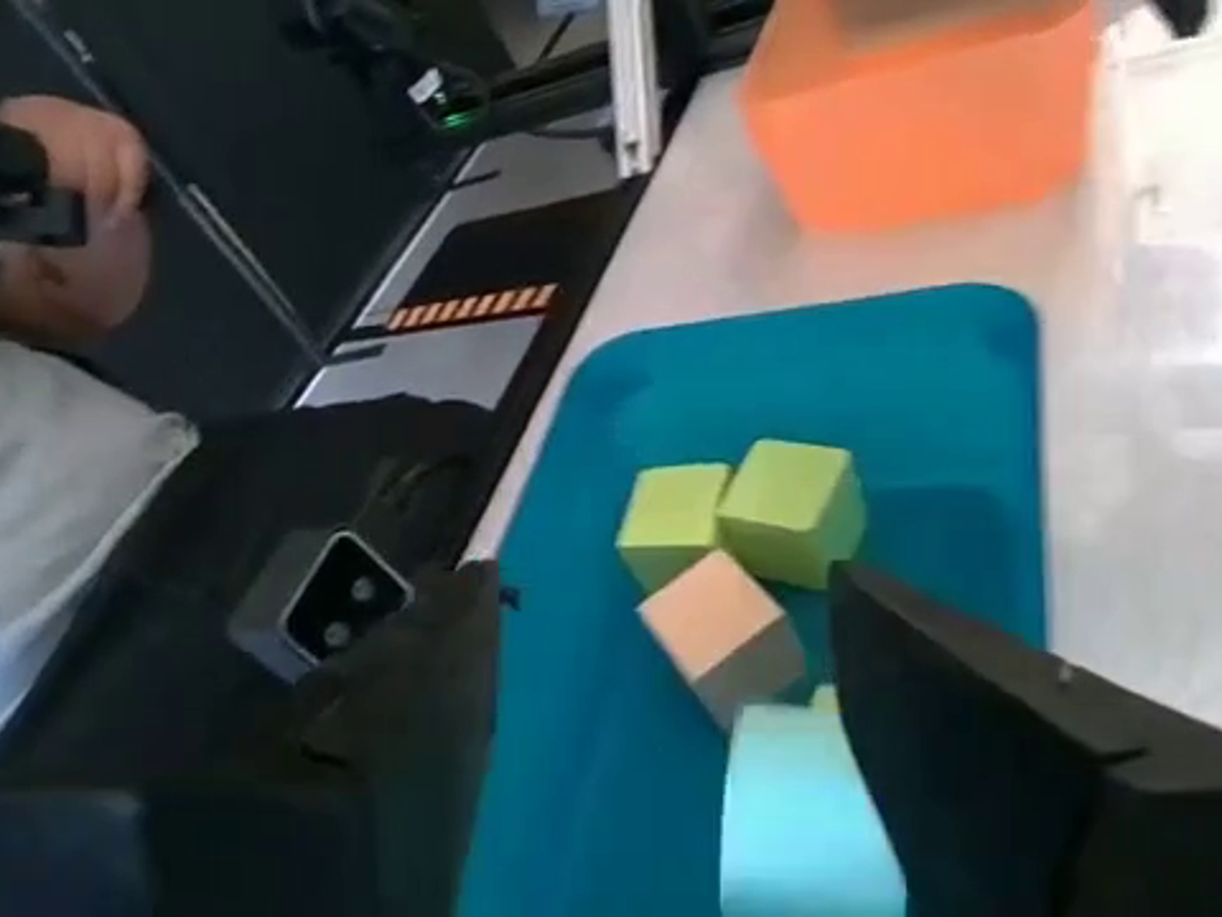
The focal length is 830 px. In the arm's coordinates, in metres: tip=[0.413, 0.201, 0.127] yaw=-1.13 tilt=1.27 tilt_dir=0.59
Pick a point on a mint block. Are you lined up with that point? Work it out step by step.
Mint block: pixel (808, 813)
Spot straight below the gripper: (791, 813)
Offset right in the picture ≈ 0.004 m
Offset up in the picture ≈ 0.001 m
Picture right, in the arm's axes = (cos(yaw), sin(yaw)) = (cos(-1.13), sin(-1.13)) = (0.427, -0.904)
Picture up, in the arm's axes = (-sin(yaw), cos(yaw)) = (0.904, 0.427)
Move = offset right * picture right + offset up * picture up = 0.004 * (0.427, -0.904) + 0.001 * (0.904, 0.427) = (0.003, -0.003) m
Goal = tip + move = (0.413, 0.201) + (0.003, -0.003) = (0.416, 0.198) m
Distance to move = sqrt(0.003^2 + (-0.003)^2) = 0.004 m
Lined up (within 0.02 m)? 0.004 < 0.02, so yes
